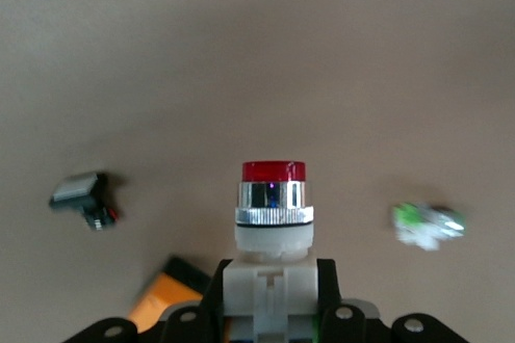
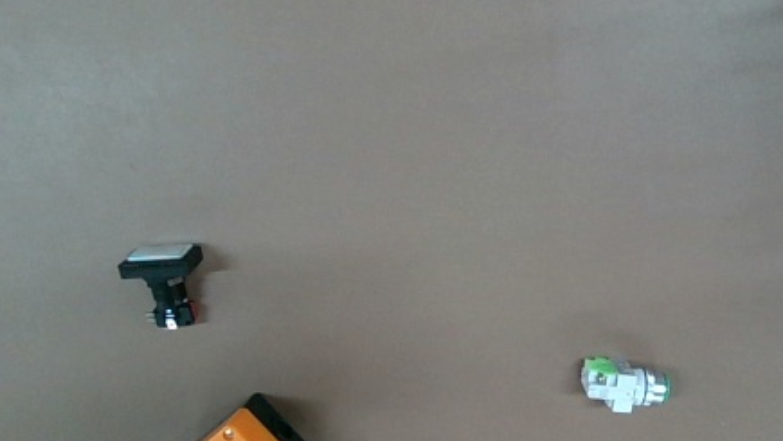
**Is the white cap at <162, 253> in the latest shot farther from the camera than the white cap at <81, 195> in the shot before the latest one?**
Yes

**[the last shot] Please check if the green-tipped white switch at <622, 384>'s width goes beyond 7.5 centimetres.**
No

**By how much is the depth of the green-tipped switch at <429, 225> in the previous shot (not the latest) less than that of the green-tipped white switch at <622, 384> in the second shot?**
12 centimetres

